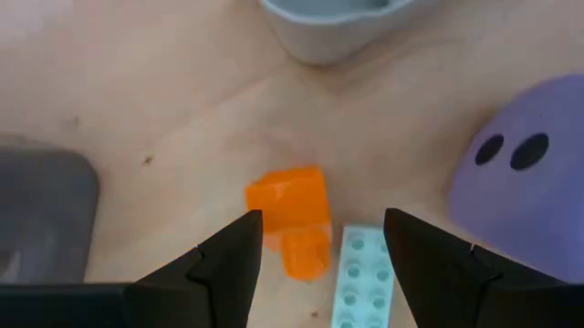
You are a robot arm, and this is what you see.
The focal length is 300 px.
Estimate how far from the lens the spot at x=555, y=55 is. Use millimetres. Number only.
158
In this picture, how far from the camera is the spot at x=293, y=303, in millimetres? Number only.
180
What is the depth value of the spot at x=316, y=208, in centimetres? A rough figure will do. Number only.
13
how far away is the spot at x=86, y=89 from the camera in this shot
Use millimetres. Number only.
178
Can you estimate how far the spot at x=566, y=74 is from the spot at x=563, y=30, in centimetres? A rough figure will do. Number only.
2
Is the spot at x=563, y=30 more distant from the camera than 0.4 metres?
no
